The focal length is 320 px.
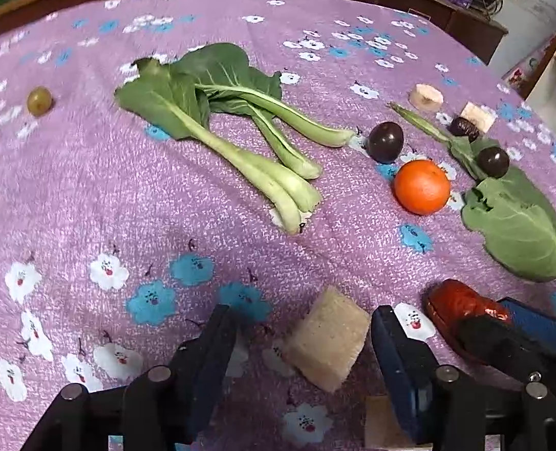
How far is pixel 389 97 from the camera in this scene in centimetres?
25.6

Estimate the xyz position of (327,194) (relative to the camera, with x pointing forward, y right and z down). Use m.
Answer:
(0.173, 0.027, -0.017)

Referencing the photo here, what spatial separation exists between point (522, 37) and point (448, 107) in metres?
1.42

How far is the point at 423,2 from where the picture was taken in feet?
3.21

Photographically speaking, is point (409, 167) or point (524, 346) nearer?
point (524, 346)

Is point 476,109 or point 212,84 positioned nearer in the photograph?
point 212,84

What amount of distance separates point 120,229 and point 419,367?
0.469ft

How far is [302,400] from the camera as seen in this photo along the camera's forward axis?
11.1 cm

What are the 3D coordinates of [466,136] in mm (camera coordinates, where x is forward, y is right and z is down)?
(225, 158, -77)

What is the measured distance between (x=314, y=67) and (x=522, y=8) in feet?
5.11

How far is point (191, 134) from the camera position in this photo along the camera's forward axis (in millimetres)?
178

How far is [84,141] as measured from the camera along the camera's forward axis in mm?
177

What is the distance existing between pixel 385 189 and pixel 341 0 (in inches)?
17.51

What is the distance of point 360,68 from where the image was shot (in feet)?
0.93

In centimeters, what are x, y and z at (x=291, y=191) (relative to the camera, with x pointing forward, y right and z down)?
(16.1, 0.7, -1.7)

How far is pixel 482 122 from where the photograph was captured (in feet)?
0.74

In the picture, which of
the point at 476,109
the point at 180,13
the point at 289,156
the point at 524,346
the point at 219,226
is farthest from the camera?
the point at 180,13

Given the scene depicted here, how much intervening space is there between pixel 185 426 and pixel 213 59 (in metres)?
0.23

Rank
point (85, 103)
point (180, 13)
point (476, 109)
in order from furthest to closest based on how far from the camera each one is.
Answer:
point (180, 13) → point (476, 109) → point (85, 103)

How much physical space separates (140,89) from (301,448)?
224mm

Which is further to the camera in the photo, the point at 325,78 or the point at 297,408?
the point at 325,78

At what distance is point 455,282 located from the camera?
0.13 metres

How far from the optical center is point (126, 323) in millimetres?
120
